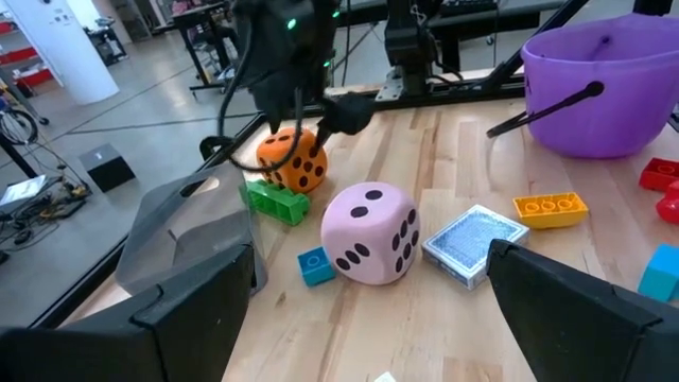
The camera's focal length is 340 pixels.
| in-plane offset from the gripper's centerline to the small blue brick | 0.041m to the left, 0.142m down. |
| sideways move to the blue tile | 0.124m to the right. |
| approach-axis distance from the gripper tips to the pink die | 0.177m. |
